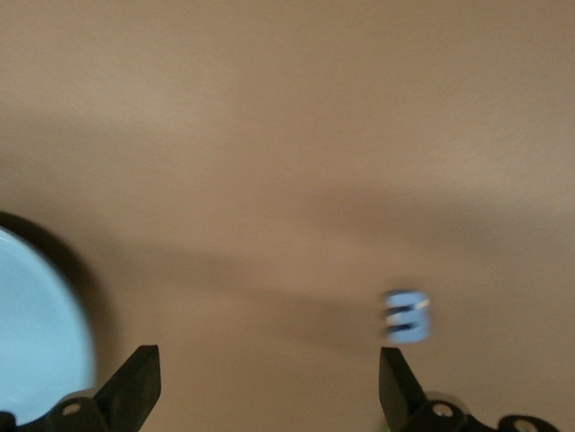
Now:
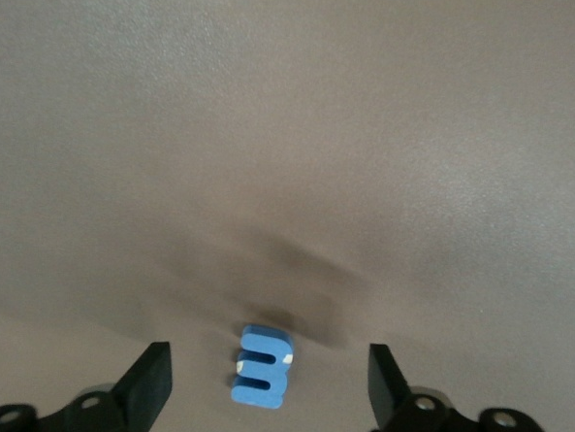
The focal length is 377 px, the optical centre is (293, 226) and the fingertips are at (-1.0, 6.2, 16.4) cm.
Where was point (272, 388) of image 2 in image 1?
[419, 326]
